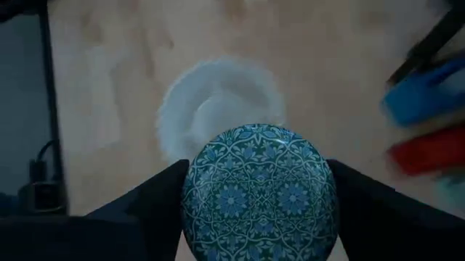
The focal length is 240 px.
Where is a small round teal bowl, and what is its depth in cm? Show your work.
Pixel: (259, 211)
Edges: (182, 193), (335, 192)
Size in the image = √((335 − 182)² + (193 − 192)²) = 153 px
Physical size ≈ 5.4 cm
Distance from the camera = focal length × physical size ÷ size in the image = 240 × 5.4 ÷ 153 = 8.5 cm
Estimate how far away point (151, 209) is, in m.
0.068
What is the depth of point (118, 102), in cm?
39.2
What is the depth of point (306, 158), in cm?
8.3
